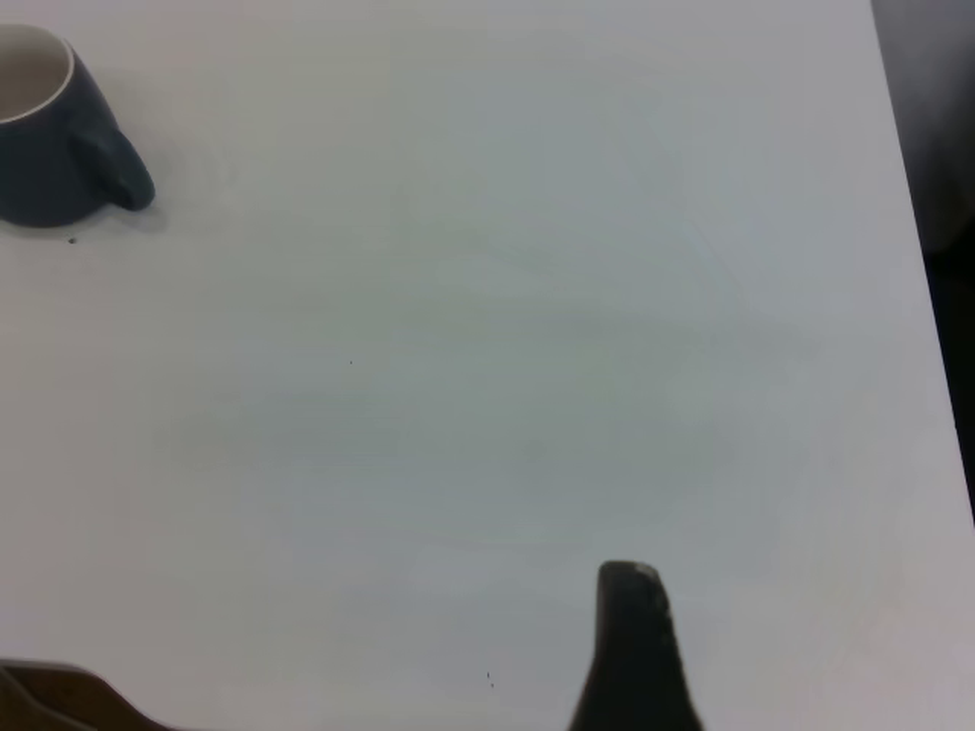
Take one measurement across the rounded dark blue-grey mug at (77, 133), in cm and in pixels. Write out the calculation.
True size ≈ 9.4 cm
Opposite edges: (77, 55), (77, 220)
Size in pixels = 220 − 55 = 165 px
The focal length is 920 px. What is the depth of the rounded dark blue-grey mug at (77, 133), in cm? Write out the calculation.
Depth = focal length × true size ÷ size in pixels = 920 × 9.4 ÷ 165 = 52.4 cm
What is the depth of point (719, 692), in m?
0.443
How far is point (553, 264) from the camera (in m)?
0.554
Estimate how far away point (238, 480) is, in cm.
48.4
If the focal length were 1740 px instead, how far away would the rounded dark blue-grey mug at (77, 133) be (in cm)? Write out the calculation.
Depth = focal length × true size ÷ size in pixels = 1740 × 9.4 ÷ 165 = 99.1 cm
